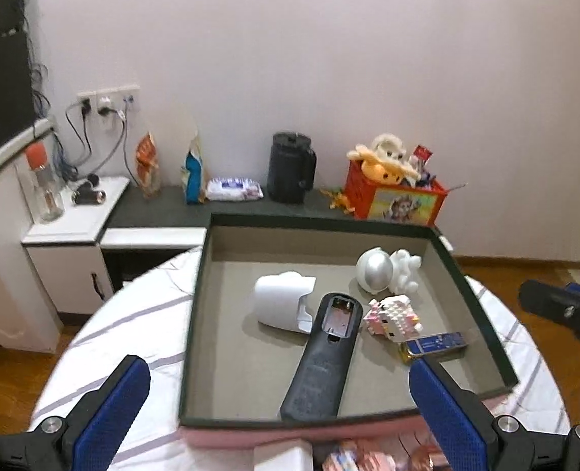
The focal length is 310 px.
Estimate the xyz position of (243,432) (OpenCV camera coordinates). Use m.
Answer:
(-0.029, 0.124, 0.170)

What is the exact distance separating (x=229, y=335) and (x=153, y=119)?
0.959 metres

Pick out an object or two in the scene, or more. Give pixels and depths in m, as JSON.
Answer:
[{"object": "dark box lid tray", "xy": [477, 309], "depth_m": 0.274}, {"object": "blue-gold lighter", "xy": [434, 345], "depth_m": 0.275}, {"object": "black jug", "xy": [290, 167], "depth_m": 1.009}, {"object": "white cup", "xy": [282, 302], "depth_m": 0.269}, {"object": "pink brick toy", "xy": [391, 317], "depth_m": 0.272}, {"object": "black remote", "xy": [322, 355], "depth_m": 0.256}]

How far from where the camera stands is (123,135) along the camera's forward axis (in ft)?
3.226

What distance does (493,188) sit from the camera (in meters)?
1.325

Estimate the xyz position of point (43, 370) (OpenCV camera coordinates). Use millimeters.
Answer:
(-914, 475, 812)

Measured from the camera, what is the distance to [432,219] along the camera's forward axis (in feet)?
3.556

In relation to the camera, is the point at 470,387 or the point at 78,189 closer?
the point at 470,387

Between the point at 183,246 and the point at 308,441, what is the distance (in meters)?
0.758

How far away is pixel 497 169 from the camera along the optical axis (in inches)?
49.76

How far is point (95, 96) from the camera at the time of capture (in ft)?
2.851

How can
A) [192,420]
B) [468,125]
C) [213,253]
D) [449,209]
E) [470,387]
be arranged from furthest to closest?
[449,209] → [468,125] → [213,253] → [470,387] → [192,420]

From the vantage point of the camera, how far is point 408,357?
0.266m

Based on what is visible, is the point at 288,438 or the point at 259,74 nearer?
the point at 288,438

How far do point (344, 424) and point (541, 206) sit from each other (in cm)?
195.6

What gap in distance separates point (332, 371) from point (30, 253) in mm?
1018

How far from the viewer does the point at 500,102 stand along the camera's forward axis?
41.78 inches

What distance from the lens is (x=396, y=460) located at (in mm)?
195
